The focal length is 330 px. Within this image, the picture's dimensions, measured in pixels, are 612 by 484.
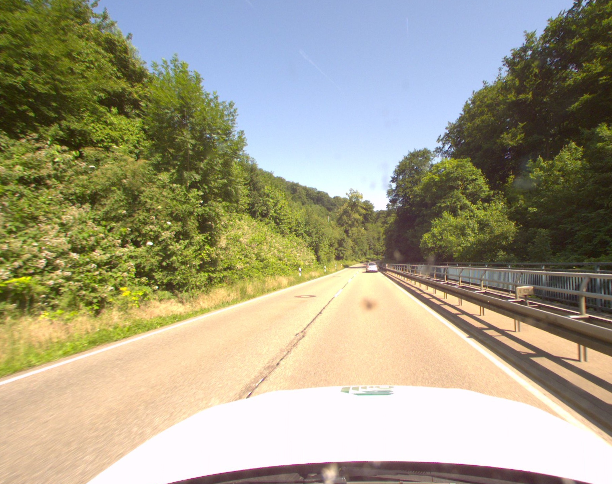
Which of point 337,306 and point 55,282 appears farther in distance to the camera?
point 337,306

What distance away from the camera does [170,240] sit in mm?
11964

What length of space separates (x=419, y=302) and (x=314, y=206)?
35.6 meters

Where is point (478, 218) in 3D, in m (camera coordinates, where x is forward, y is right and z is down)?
(31.72, 17.99, -2.51)

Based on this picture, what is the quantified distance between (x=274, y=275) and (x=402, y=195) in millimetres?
50549

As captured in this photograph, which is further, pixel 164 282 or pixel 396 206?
pixel 396 206

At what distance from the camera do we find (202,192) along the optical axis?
12.6 meters

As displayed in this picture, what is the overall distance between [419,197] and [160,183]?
175 feet

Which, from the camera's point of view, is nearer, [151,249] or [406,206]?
[151,249]

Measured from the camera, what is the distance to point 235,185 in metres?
13.5

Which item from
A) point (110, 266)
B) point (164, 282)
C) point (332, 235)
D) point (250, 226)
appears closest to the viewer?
point (110, 266)

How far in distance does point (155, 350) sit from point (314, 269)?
1299 inches

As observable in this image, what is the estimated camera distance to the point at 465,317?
7.77m

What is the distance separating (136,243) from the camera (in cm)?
1274

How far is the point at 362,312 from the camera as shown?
32.7 feet

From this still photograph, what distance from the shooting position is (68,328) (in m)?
7.43

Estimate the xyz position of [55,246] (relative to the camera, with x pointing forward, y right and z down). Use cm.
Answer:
(851, -550, 13)

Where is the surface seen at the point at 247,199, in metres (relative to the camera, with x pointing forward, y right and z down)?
(39.50, -6.19, -4.74)

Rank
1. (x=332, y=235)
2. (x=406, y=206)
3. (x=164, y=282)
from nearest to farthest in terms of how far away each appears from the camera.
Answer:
1. (x=164, y=282)
2. (x=332, y=235)
3. (x=406, y=206)

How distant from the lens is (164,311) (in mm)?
10166

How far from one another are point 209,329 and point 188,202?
5316mm

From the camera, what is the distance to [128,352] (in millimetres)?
6509

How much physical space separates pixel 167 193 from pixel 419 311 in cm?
905
